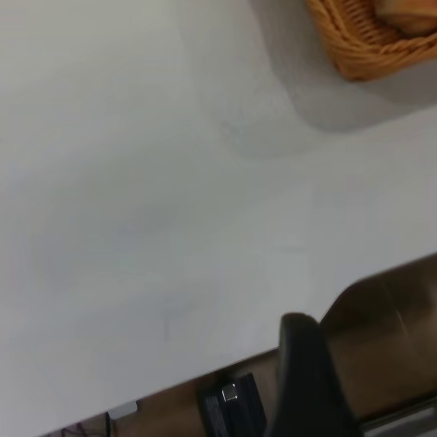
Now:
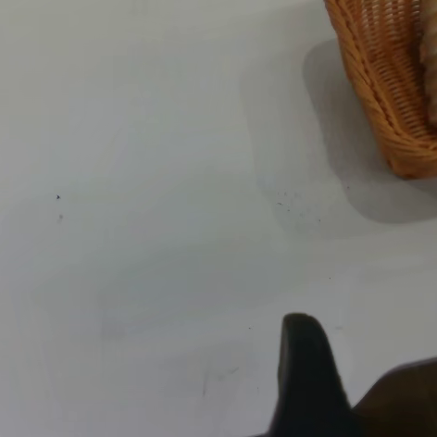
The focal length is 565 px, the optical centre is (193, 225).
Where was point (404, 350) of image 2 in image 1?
[359, 264]
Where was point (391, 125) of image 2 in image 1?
[337, 29]
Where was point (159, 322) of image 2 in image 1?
[110, 262]
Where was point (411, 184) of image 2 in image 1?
[359, 86]
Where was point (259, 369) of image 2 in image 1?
[218, 300]
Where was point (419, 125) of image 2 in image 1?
[366, 19]
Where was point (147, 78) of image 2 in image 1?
out of view
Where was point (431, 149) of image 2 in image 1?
[382, 53]
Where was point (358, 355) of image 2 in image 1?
[315, 273]
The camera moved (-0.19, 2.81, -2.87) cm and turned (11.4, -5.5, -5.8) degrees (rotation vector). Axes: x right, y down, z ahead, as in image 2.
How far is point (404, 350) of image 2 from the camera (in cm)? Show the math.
In image 1: (359, 264)
Lens distortion: small
With the camera's turn undone = (359, 264) rotated by (-11.4, 5.5, 5.8) degrees = (416, 404)
Parallax in y = 404 - 350 = 54 px
Pixels from centre = 404 - 225 = 179 px
Depth = (focal length * move down - pixels from centre * move ahead) / parallax = (565 * 2.81 - 179 * (-2.87)) / 54 = (1587.65 - (-513.73)) / 54 = 2101.38 / 54 = 38.9 cm
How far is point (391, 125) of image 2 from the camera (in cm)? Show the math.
In image 1: (337, 29)
Lens distortion: small
With the camera's turn undone = (337, 29) rotated by (-11.4, 5.5, 5.8) degrees = (402, 162)
Parallax in y = 162 - 125 = 37 px
Pixels from centre = 162 - 225 = -63 px
Depth = (focal length * move down - pixels from centre * move ahead) / parallax = (565 * 2.81 - (-63) * (-2.87)) / 37 = (1587.65 - 180.81) / 37 = 1406.84 / 37 = 38.0 cm
